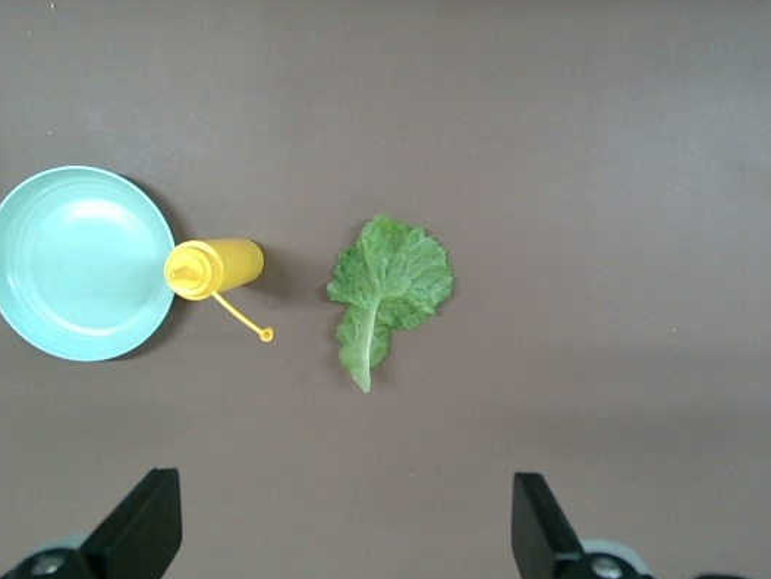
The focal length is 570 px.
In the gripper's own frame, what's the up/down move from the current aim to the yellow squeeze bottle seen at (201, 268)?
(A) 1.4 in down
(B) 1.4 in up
B
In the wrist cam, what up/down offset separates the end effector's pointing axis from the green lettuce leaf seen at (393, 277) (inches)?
0.6 in up
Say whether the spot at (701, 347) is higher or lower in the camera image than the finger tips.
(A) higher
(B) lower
A
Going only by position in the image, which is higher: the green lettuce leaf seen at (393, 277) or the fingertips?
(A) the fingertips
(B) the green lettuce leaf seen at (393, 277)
B
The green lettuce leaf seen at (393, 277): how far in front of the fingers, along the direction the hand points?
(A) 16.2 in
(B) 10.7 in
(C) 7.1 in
A
